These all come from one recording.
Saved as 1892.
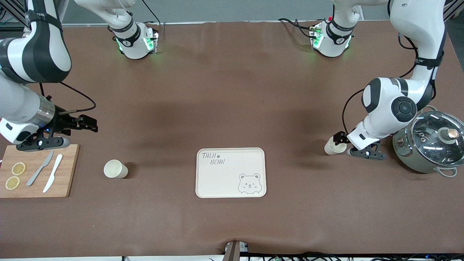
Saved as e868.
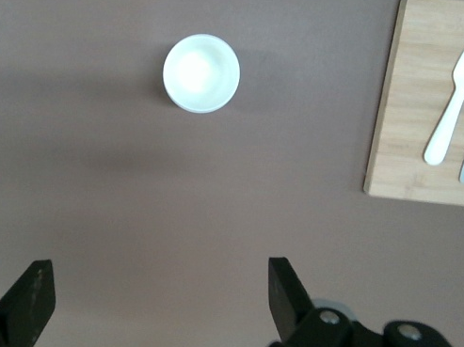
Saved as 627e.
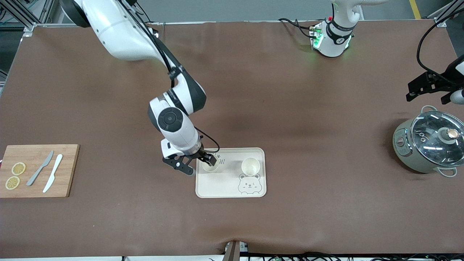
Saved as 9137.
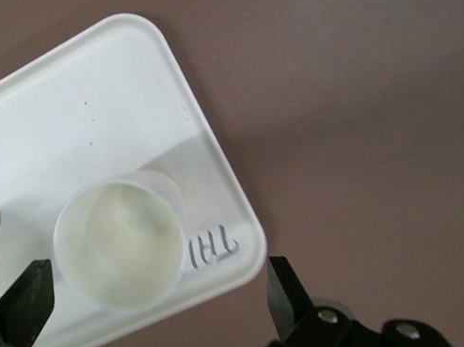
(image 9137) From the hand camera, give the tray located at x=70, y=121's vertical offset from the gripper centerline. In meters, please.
0.053 meters up

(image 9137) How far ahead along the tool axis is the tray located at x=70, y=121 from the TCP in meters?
about 0.129 meters

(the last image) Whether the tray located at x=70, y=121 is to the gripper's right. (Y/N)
N

